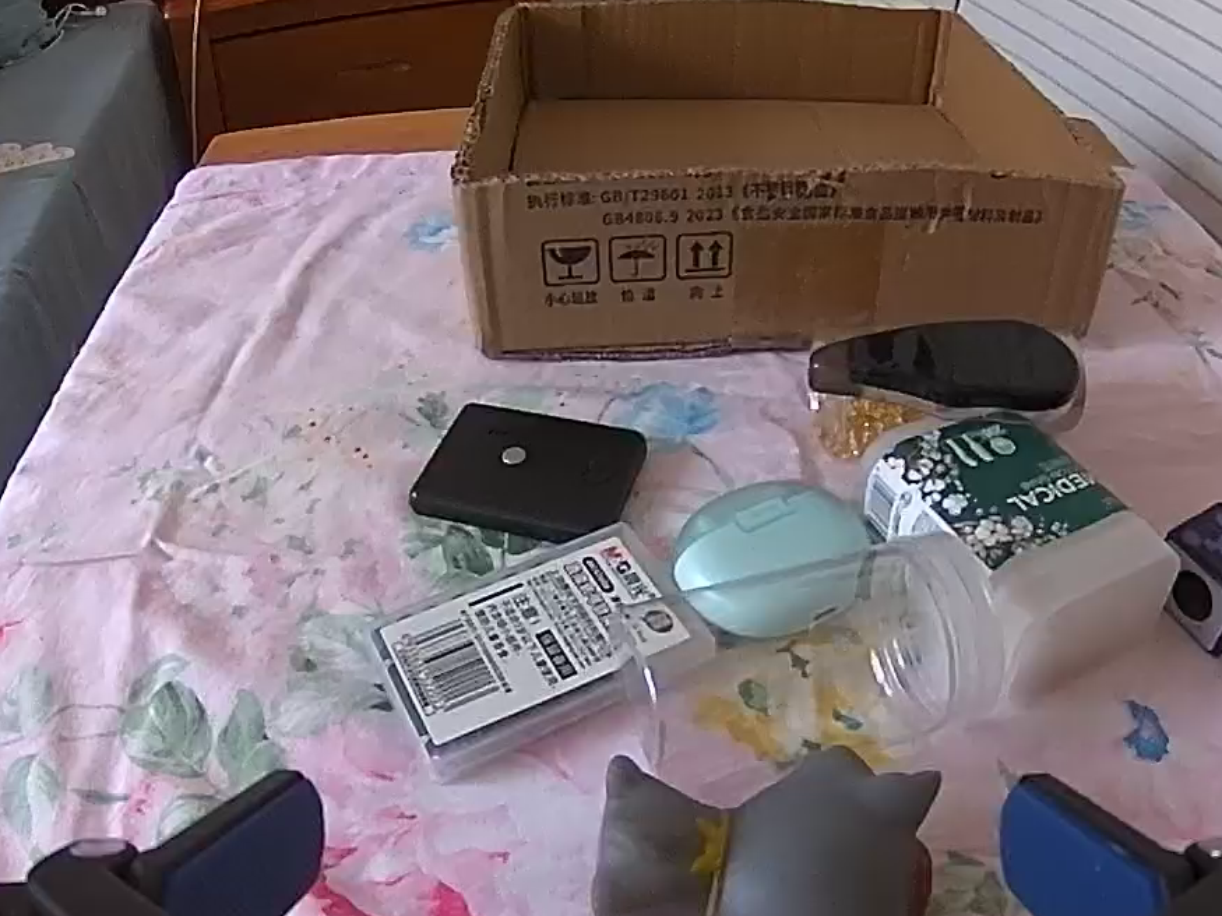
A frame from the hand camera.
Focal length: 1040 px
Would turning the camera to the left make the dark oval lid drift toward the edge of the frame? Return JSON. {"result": "yes"}
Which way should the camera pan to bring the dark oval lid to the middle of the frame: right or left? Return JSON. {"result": "right"}
